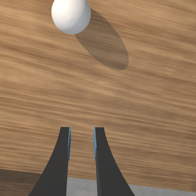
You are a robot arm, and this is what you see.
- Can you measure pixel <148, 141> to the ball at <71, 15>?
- 11.6 in
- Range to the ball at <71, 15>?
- 7.1 in
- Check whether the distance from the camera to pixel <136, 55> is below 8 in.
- No
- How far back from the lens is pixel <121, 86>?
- 11.4 in
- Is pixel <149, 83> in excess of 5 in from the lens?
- Yes
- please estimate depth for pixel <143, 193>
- 78.3 in
